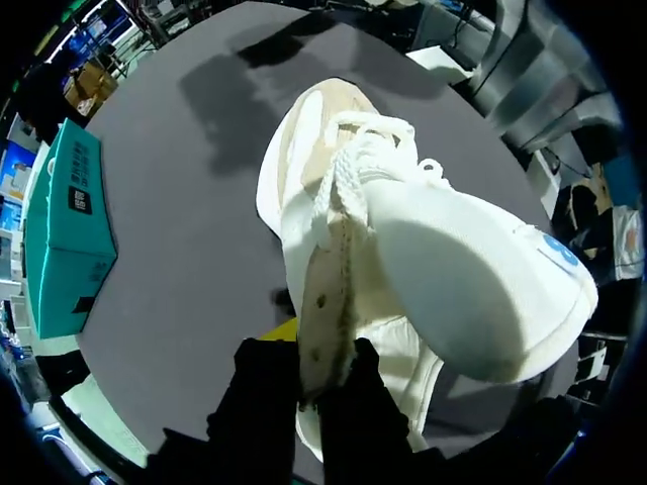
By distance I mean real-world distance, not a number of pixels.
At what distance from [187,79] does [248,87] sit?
175mm

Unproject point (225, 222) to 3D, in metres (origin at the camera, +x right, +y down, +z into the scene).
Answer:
(-0.104, -0.022, 0.229)

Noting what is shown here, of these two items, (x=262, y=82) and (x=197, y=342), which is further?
(x=262, y=82)

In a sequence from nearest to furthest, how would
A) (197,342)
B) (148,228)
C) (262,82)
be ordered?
(197,342)
(148,228)
(262,82)

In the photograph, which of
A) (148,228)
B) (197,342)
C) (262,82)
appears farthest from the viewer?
(262,82)

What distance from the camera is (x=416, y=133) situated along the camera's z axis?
0.233m

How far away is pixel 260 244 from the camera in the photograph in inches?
8.83

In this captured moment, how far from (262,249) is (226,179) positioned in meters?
0.099

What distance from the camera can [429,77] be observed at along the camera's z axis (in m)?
0.247

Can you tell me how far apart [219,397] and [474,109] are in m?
0.582

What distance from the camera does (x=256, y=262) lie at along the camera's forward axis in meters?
0.222

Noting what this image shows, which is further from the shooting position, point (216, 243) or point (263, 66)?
point (263, 66)

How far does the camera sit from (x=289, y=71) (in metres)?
0.257

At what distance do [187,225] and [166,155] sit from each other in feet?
0.440

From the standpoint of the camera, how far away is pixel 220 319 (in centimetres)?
21.6

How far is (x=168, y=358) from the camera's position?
0.691ft

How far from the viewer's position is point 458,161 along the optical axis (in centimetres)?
22.6

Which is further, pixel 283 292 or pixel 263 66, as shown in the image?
pixel 263 66

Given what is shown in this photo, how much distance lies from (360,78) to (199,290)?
0.368 meters

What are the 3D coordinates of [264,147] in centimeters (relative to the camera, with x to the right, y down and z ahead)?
(-6.4, -11.6, 24.0)

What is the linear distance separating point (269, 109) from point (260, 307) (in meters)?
0.253

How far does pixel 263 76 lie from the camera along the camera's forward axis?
0.849ft

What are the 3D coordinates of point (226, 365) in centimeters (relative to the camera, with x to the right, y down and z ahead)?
(-10.7, 14.7, 20.8)
